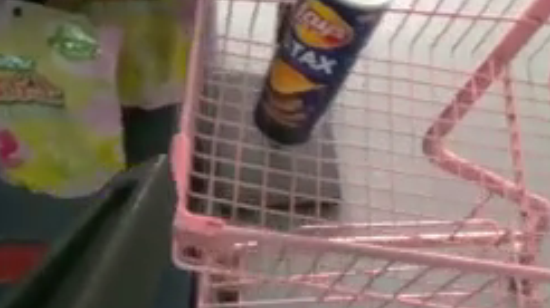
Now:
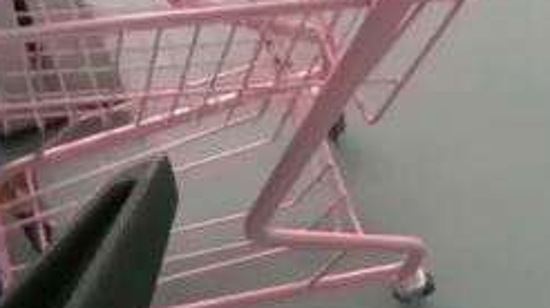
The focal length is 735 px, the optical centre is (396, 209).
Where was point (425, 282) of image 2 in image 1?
out of view
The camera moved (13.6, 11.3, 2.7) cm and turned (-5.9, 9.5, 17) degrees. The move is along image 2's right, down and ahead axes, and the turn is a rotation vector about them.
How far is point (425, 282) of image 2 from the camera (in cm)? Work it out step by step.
Same point in image 1: out of view, so can't triangulate
Depth ≈ 123.2 cm
